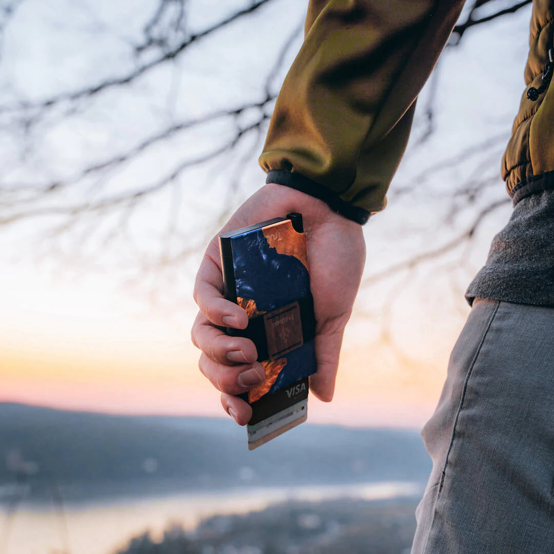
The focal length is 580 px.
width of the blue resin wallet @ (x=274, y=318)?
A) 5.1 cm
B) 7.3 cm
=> A) 5.1 cm
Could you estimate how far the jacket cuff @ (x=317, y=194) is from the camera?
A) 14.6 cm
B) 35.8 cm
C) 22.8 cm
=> B) 35.8 cm
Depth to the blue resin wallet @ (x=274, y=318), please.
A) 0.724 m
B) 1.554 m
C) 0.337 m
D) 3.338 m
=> C) 0.337 m
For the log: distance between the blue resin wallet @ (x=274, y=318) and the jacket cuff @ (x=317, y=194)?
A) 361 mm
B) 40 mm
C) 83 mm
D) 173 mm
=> C) 83 mm
